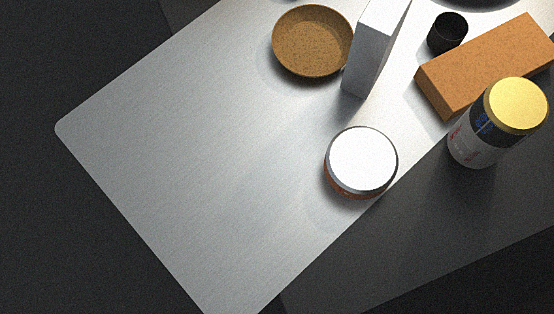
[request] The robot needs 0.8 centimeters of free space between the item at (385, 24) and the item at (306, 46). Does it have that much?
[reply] No
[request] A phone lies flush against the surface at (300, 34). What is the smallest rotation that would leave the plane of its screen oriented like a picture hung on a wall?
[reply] 90°
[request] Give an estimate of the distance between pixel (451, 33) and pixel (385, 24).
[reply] 20.6 centimeters
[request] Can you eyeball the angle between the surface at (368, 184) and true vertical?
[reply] 90°
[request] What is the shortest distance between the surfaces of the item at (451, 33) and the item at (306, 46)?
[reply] 10.1 centimeters
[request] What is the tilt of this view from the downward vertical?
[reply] 19°
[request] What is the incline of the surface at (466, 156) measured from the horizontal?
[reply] 90°
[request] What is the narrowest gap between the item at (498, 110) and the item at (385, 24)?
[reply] 11.0 centimeters
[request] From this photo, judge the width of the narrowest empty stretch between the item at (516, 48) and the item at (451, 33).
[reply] 0.5 centimeters
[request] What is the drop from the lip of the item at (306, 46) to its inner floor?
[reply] 1.9 centimeters
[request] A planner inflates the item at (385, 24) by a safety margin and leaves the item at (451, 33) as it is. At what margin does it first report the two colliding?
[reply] 6.3 centimeters
